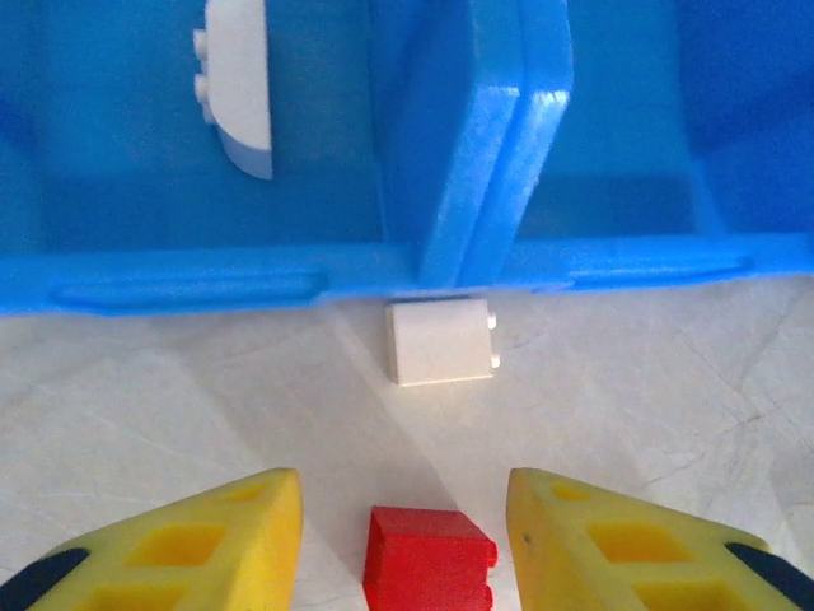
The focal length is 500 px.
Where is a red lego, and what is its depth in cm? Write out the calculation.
Pixel: (430, 559)
Edges: (366, 558), (493, 566)
Size in pixels = sqrt((493 - 366)**2 + (566 - 558)**2) = 127 px
True size ~ 4.7 cm
Depth = focal length * true size / size in pixels = 500 * 4.7 / 127 = 18.5 cm
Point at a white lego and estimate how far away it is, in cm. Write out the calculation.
Pixel: (439, 337)
Edges: (389, 345), (490, 338)
Size in pixels = sqrt((490 - 389)**2 + (345 - 338)**2) = 101 px
True size ~ 4.0 cm
Depth = focal length * true size / size in pixels = 500 * 4.0 / 101 = 19.8 cm
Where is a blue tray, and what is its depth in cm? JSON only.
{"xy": [430, 178], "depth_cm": 13.4}
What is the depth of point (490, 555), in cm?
18.1
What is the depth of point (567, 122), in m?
0.23
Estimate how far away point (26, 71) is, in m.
0.18
